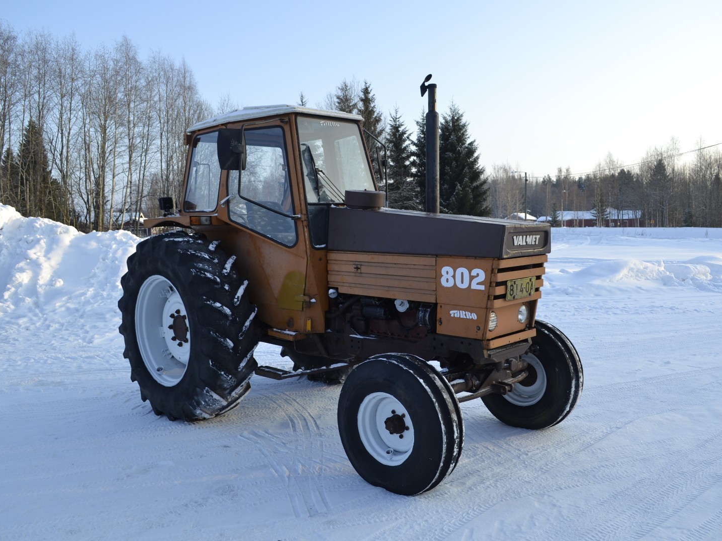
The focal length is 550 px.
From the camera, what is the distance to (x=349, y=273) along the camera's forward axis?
4.19 m

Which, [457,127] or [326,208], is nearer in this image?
[326,208]

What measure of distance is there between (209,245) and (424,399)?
7.79ft

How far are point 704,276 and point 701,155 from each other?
209 feet

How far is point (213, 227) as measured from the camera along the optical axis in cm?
499

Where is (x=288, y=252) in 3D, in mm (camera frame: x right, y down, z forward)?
(-569, -143, 4328)

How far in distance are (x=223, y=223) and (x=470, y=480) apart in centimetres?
293

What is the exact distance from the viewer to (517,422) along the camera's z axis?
450 centimetres

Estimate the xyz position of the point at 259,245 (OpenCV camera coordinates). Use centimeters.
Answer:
(-84, -20, 458)

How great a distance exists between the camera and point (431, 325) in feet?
12.8

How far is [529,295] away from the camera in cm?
392

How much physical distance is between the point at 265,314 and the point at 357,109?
2553 cm

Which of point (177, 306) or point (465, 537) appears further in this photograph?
point (177, 306)

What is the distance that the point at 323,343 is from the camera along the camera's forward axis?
15.0ft

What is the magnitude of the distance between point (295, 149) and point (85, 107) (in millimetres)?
28442

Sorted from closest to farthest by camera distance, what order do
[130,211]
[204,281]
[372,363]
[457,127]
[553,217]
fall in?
1. [372,363]
2. [204,281]
3. [457,127]
4. [130,211]
5. [553,217]

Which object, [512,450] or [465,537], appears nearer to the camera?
[465,537]

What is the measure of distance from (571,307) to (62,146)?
27.5 meters

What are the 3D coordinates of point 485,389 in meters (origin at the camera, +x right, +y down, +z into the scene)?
(0.91, 0.87, 4.01)

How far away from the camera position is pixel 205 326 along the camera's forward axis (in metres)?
4.24

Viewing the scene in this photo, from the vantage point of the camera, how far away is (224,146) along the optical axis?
4.08 m

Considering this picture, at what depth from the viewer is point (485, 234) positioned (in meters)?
3.50

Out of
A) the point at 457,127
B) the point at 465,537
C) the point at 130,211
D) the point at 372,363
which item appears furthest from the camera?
the point at 130,211
